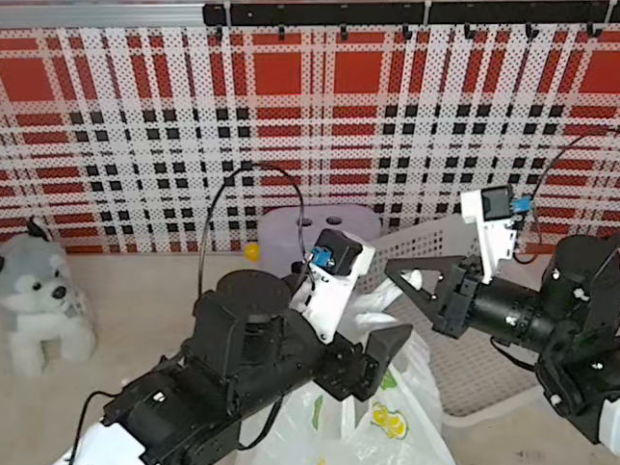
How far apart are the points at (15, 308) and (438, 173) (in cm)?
69.4
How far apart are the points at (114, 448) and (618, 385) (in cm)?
41.3
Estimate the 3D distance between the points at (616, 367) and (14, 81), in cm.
88.2
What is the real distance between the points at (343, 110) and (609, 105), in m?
0.40
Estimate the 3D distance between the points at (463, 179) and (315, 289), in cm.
68.6
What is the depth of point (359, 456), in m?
0.86
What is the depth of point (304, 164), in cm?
114.8
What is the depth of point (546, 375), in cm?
64.7
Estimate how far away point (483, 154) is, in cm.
114.1
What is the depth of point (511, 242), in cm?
68.3
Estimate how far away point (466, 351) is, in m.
1.10
